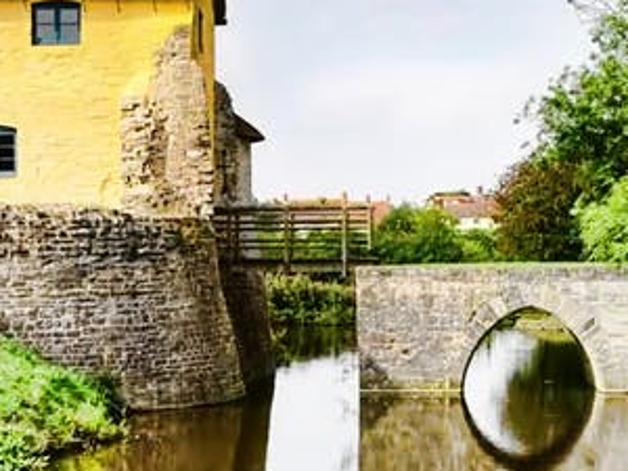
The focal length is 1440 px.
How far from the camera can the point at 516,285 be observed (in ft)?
73.5

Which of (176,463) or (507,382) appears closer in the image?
(176,463)

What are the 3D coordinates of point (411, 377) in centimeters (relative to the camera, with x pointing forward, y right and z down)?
(2263, 152, 224)

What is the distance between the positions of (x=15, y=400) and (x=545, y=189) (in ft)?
52.2

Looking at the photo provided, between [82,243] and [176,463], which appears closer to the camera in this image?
[176,463]

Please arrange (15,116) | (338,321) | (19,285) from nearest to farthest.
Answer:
(19,285)
(15,116)
(338,321)

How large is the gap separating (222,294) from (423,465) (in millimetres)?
7024

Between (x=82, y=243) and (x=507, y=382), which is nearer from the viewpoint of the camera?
(x=82, y=243)

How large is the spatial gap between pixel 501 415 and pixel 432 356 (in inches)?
60.9

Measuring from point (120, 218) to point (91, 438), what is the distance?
4.30 m

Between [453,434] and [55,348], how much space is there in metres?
5.58

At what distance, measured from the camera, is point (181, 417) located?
20256 mm

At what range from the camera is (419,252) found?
137 feet

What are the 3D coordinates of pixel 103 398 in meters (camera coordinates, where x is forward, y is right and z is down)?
(19.14, -2.82, 2.19)

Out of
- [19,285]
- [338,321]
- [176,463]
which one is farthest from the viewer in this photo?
[338,321]

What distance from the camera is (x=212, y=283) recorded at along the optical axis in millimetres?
22482

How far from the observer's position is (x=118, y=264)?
67.4ft

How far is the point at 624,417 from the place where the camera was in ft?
68.2

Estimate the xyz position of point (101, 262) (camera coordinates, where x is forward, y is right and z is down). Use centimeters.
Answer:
(2043, -303, 39)

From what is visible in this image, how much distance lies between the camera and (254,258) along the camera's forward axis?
2399 cm

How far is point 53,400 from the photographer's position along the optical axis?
1771 cm

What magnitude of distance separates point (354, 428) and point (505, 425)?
88.2 inches

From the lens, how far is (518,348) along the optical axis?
36107 mm
